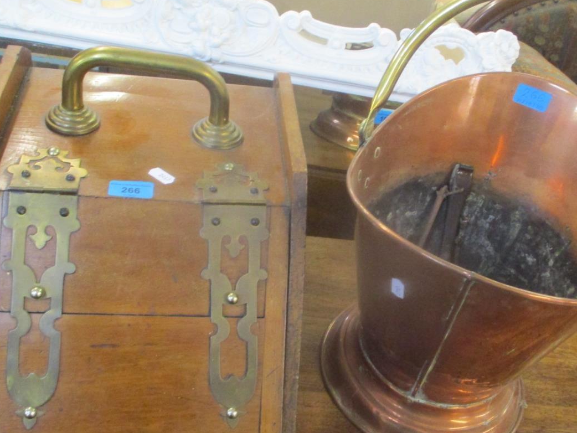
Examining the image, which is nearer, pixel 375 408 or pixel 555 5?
pixel 375 408

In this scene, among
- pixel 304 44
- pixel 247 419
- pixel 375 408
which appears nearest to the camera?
pixel 247 419

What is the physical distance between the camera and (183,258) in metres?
0.61

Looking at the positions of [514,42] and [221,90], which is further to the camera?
[514,42]

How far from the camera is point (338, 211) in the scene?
4.11ft

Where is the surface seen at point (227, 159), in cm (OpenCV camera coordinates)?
(-7, -6, 66)

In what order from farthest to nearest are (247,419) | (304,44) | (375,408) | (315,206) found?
1. (315,206)
2. (304,44)
3. (375,408)
4. (247,419)

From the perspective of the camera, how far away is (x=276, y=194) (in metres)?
0.63

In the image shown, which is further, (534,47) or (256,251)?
(534,47)

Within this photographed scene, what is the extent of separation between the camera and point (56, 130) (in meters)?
0.65

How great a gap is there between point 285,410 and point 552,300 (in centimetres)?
28

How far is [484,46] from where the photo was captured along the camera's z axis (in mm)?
869

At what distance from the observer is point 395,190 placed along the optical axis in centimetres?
75

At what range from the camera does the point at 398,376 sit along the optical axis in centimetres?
69

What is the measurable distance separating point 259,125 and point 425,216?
0.24 meters

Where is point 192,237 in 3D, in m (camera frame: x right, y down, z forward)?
(-0.10, 0.02, 0.61)

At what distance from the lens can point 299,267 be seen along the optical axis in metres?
0.62

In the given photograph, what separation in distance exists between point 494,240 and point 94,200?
50 centimetres

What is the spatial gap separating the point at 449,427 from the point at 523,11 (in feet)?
3.17

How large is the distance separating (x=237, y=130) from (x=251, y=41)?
22 cm

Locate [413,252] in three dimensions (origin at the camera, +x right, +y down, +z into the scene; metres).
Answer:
(0.11, 0.03, 0.54)

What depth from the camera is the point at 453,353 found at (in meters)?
0.60

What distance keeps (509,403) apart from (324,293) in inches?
12.4
